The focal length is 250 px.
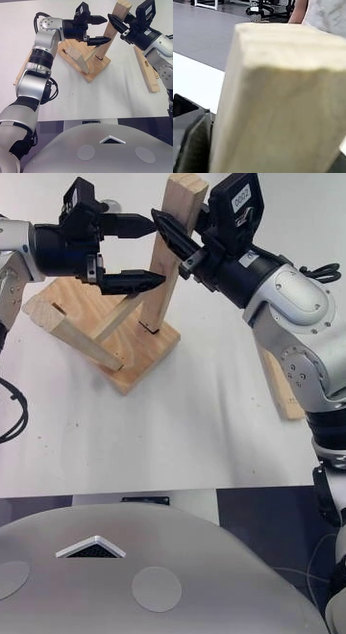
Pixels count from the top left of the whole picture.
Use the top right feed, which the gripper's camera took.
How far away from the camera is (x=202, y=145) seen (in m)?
0.077

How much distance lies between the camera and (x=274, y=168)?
59 mm

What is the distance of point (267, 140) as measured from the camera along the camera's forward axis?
0.182ft

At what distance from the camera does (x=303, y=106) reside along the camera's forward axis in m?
0.054

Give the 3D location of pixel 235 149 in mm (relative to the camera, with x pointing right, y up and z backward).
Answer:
(-5, -14, -56)

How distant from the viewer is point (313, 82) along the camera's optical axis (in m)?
0.052

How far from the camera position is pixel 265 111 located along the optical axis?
5.3 cm

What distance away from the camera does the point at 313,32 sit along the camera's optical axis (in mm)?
66

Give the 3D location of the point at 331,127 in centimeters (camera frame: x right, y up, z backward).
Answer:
(1.6, -0.9, -5.6)

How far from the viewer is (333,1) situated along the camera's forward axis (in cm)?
69.5

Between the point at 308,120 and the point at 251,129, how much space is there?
0.040 feet
